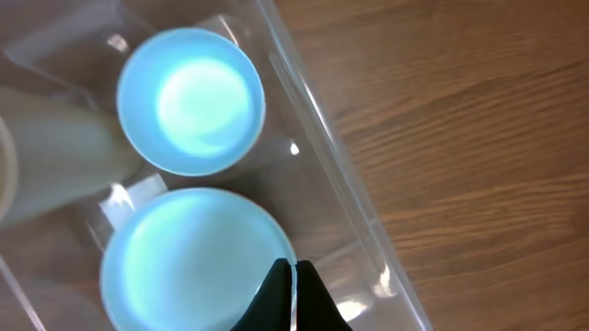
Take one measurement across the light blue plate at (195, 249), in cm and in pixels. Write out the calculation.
Real size ≈ 18.7 cm
Edges: (103, 259), (295, 259)
Apparent size = 295 − 103 = 192 px
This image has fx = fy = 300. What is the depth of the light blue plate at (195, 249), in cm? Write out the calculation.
Depth = focal length × real size / apparent size = 300 × 18.7 / 192 = 29.2 cm
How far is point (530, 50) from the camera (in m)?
0.325
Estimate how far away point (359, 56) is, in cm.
31.9
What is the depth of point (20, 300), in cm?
32.4
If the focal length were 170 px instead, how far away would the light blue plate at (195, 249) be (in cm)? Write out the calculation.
Depth = focal length × real size / apparent size = 170 × 18.7 / 192 = 16.6 cm
